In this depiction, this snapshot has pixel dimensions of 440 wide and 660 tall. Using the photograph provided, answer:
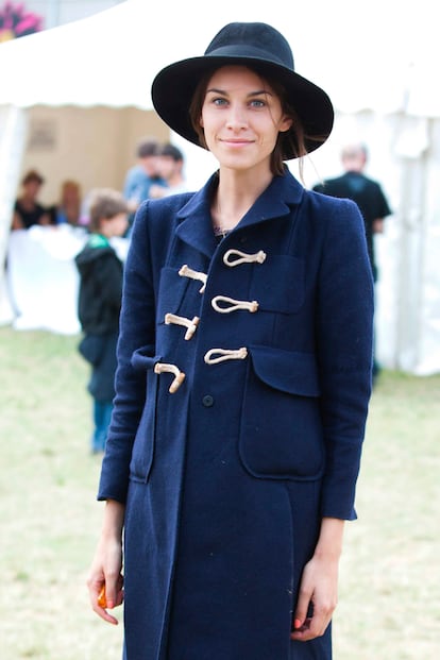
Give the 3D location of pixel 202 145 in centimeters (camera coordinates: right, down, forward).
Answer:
(-4, -39, 369)

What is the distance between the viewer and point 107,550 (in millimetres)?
3535

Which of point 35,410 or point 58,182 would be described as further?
point 58,182

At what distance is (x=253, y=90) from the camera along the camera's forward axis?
3280 mm

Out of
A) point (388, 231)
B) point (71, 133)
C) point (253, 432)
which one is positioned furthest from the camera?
point (71, 133)

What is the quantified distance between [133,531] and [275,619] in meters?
0.36

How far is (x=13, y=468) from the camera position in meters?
10.1

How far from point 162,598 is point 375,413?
9.55m

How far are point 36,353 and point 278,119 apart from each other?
1294 centimetres

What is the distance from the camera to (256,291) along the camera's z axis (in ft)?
10.7

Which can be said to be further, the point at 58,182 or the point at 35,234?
the point at 58,182

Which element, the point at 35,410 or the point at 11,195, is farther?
the point at 11,195

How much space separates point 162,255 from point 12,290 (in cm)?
1547

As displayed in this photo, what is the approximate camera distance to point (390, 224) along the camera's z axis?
15075 mm

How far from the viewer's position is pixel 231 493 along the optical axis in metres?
3.20

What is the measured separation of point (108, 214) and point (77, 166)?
53.8 ft

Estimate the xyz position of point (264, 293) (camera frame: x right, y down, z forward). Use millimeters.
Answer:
(82, -67, 3265)

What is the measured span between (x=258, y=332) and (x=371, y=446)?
8.06 meters

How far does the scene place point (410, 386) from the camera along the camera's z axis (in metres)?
14.4

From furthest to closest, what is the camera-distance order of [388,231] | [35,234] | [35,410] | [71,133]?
[71,133] > [35,234] > [388,231] > [35,410]

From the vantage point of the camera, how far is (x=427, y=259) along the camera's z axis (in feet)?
49.0

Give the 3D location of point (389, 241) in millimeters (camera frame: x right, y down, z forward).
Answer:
(1461, -760, 15135)

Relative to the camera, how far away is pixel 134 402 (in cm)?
353
